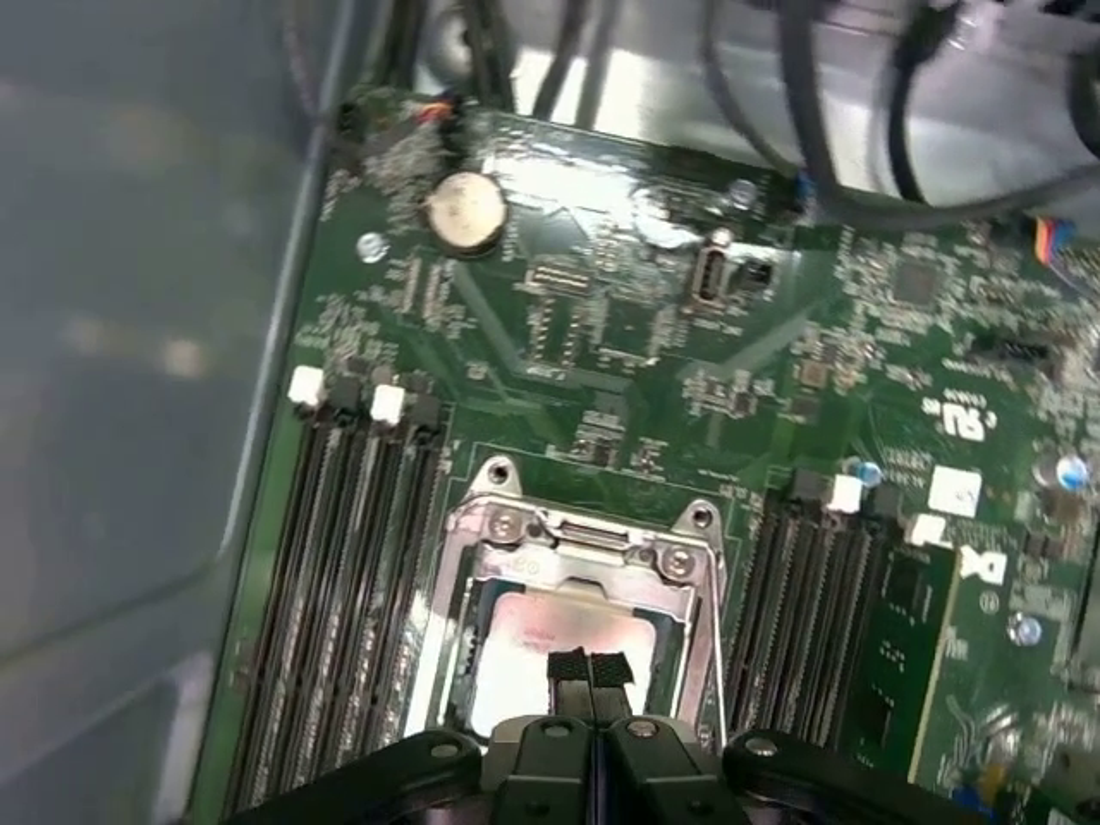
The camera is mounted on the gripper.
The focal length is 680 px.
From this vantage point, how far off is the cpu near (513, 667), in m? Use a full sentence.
In camera coordinates, the cpu near (513, 667) has a depth of 0.176 m.
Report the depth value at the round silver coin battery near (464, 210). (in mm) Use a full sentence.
Looking through the camera, the round silver coin battery near (464, 210) is about 179 mm away.
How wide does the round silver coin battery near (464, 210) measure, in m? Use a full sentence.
A gripper closing on the round silver coin battery near (464, 210) needs an opening of about 0.021 m.
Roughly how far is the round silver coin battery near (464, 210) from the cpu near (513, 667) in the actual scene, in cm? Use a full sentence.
Measured in 3D, the distance from the round silver coin battery near (464, 210) to the cpu near (513, 667) is 12.0 cm.
